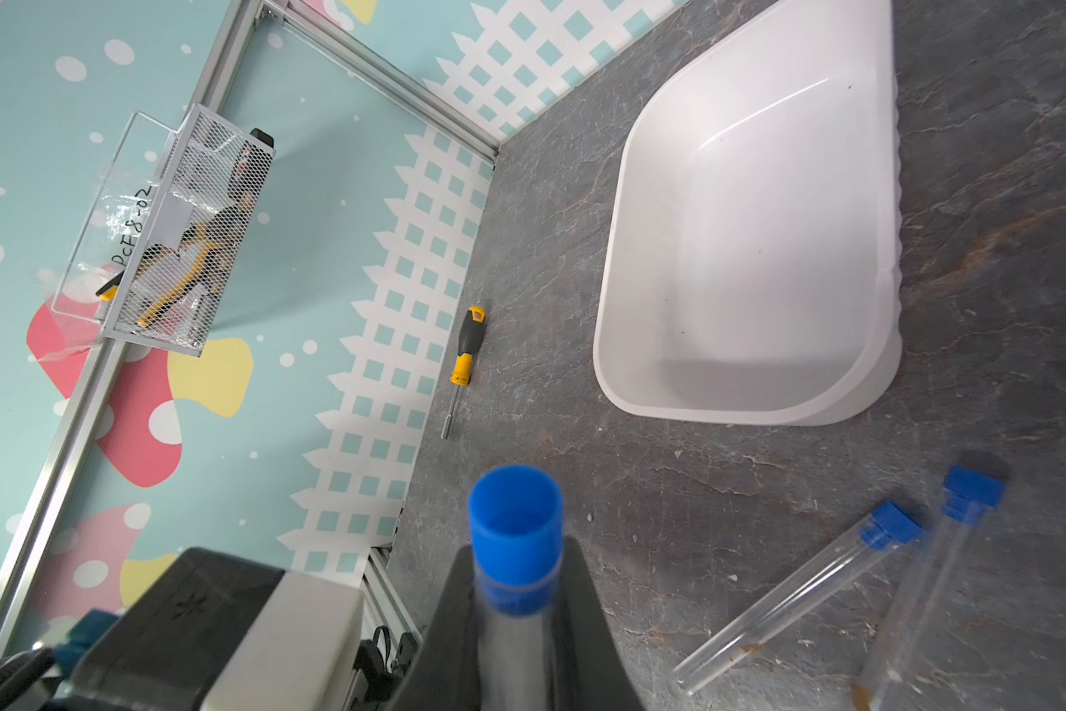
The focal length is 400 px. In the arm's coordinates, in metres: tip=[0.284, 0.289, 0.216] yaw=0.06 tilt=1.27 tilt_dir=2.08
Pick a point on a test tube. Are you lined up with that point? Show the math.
Test tube: at (886, 530)
Going straight down, the gripper lands at: (849, 606)
Offset right in the picture ≈ 0.028 m
Offset up in the picture ≈ 0.028 m
Picture right, in the arm's axes = (cos(yaw), sin(yaw)) = (cos(0.06), sin(0.06)) = (0.998, 0.060)
Picture up, in the arm's axes = (-sin(yaw), cos(yaw)) = (-0.060, 0.998)
Move = offset right × picture right + offset up × picture up = 0.028 × (0.998, 0.060) + 0.028 × (-0.060, 0.998) = (0.026, 0.030) m
Goal = tip + move = (0.284, 0.289) + (0.026, 0.030) = (0.310, 0.319) m
Length of the move = √(0.026² + 0.030²) = 0.040 m
Lined up (within 0.02 m)? 0.040 ≥ 0.02, so no
